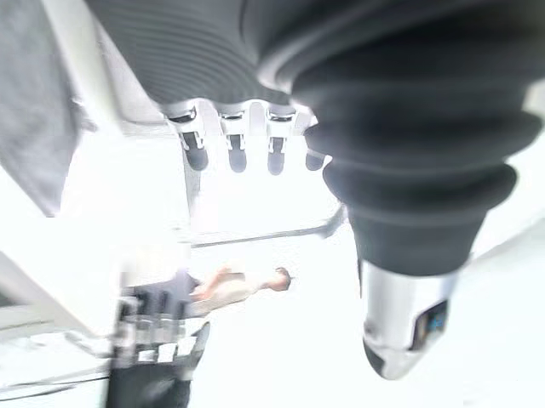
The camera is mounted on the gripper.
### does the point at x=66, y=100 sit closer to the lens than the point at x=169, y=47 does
no

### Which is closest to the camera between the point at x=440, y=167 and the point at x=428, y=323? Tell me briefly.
The point at x=440, y=167, it seems.

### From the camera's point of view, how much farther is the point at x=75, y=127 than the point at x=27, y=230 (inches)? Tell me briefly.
3.9 inches more distance.

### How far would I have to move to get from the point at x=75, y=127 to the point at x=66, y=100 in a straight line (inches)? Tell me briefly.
Close to 1.3 inches.

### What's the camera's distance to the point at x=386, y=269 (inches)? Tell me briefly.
2.7 inches or so.

